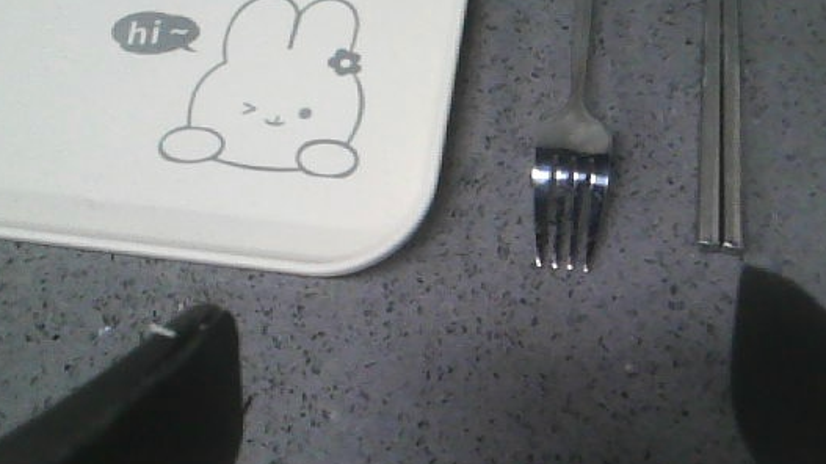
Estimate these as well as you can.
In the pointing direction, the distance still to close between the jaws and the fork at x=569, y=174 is 13.3cm.
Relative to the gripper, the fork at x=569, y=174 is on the right.
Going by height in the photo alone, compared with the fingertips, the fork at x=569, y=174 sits higher.
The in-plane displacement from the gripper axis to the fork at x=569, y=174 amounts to 2.6cm right and 2.7cm down.
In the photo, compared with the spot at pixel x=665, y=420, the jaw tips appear higher.
